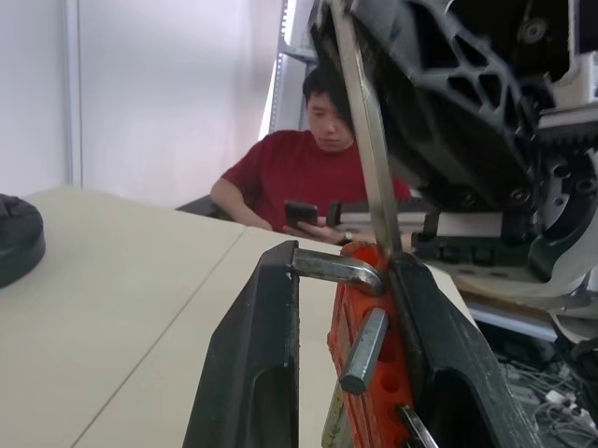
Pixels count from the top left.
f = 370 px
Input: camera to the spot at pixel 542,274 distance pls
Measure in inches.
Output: 4.0
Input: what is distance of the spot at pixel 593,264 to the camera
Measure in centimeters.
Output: 10.9
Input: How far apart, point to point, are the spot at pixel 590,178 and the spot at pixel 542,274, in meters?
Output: 0.030
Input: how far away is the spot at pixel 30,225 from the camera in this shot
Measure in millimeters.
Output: 444
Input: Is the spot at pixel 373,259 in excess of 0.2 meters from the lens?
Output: No.
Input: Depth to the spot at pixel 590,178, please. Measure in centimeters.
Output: 10.1
